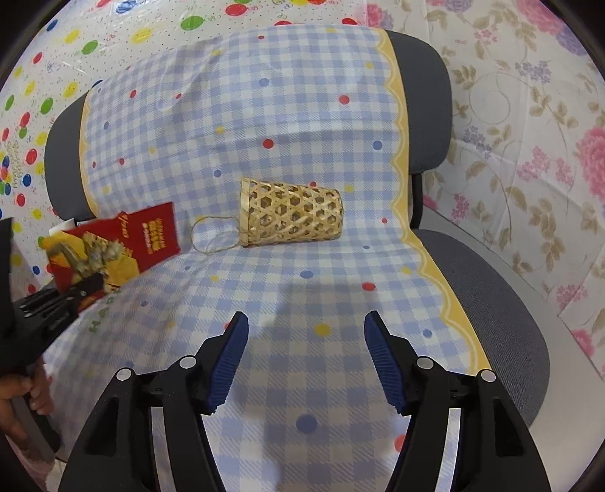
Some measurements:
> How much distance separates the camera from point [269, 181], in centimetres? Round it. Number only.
34
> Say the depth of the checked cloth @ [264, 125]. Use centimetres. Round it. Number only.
29
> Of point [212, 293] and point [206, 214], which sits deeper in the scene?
point [206, 214]
